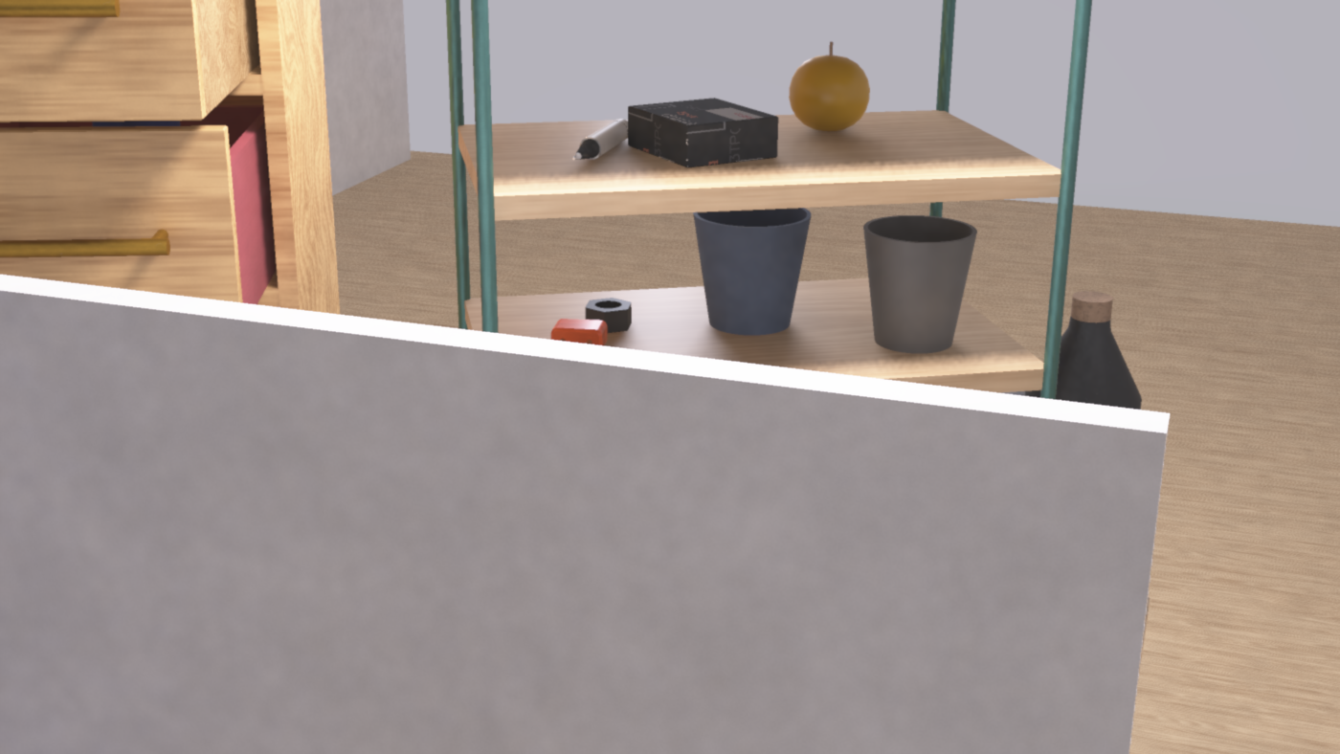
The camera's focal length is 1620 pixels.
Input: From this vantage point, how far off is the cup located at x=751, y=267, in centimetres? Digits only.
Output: 116.8
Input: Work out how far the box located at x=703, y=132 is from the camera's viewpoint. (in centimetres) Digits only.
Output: 108.8
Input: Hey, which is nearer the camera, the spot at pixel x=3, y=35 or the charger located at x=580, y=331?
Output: spot at pixel x=3, y=35
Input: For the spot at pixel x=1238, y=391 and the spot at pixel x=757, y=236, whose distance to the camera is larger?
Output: spot at pixel x=1238, y=391
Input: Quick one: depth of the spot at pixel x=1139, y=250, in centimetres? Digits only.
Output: 498.7
